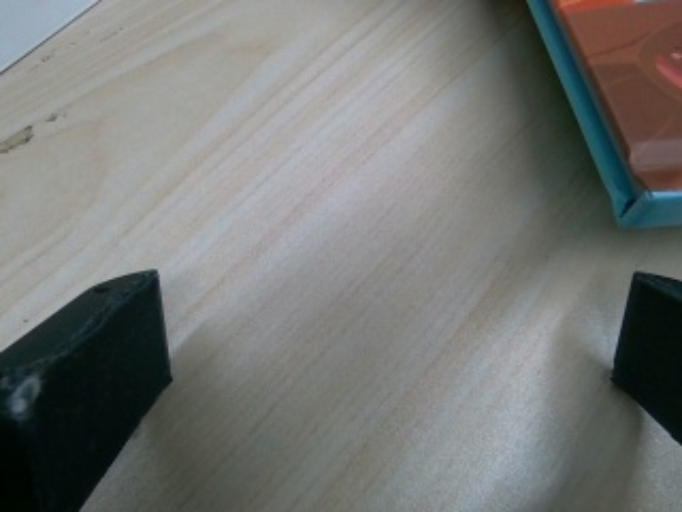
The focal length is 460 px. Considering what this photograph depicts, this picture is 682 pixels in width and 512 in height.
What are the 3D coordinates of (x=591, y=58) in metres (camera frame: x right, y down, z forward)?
(0.049, -0.038, 0.089)

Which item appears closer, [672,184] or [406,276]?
[672,184]

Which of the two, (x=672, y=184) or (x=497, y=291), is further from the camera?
(x=497, y=291)

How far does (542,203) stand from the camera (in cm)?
11.4

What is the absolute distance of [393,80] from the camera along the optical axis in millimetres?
134

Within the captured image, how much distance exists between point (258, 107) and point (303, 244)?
0.150ft

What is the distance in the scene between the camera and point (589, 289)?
10.3cm

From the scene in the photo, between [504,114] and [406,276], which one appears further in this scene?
[504,114]

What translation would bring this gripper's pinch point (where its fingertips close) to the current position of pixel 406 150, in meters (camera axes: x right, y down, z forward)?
(0.006, -0.035, 0.009)

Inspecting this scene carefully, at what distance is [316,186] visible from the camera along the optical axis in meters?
0.117

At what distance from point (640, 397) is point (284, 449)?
66mm

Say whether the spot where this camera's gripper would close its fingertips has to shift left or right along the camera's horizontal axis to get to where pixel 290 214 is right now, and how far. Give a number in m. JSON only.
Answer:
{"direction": "left", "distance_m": 0.024}

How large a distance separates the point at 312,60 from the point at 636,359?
11.3 centimetres

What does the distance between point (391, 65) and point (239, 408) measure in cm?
10.4

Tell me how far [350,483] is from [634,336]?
0.188 ft

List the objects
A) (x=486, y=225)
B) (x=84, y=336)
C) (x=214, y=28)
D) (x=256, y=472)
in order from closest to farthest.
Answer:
(x=84, y=336) → (x=256, y=472) → (x=486, y=225) → (x=214, y=28)

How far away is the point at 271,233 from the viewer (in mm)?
111

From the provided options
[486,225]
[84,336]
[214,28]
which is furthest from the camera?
[214,28]

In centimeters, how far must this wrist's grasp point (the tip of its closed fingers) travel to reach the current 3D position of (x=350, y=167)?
3.2

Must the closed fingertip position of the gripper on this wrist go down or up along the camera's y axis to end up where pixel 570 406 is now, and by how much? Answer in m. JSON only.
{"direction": "down", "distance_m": 0.023}

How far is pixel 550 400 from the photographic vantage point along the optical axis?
9.3cm

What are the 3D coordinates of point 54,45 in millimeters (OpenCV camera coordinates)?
(-88, -64, 142)

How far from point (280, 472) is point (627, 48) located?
107mm

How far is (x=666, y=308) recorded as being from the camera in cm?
7.2

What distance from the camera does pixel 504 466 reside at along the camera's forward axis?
8.7 centimetres

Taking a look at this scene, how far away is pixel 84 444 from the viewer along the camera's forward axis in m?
0.062

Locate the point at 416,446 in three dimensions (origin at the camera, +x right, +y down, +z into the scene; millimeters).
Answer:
(15, 37, 89)
